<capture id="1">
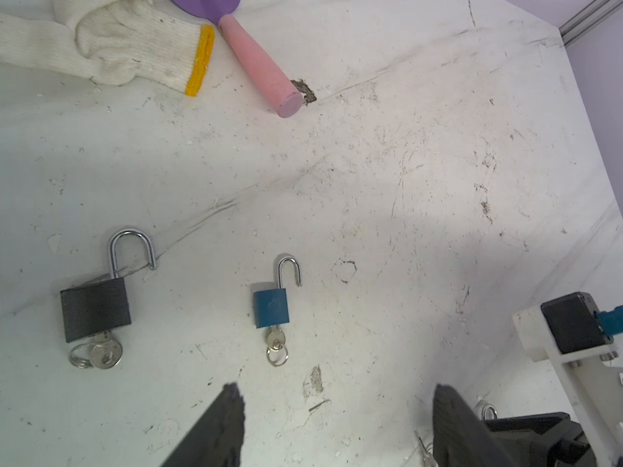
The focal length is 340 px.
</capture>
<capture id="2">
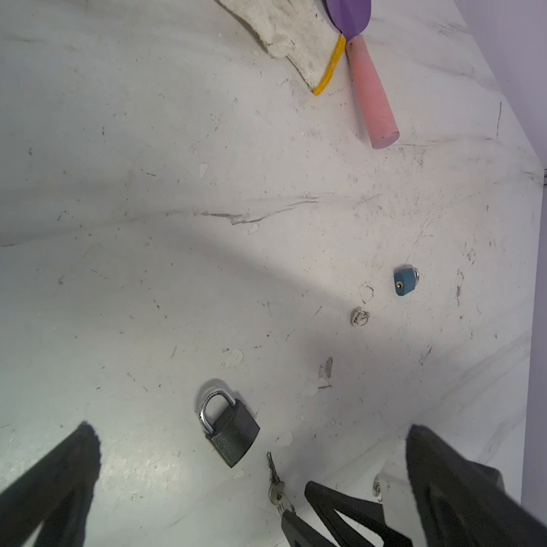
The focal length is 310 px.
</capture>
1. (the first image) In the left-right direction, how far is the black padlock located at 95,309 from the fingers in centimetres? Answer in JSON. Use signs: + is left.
{"left_cm": 14.5}
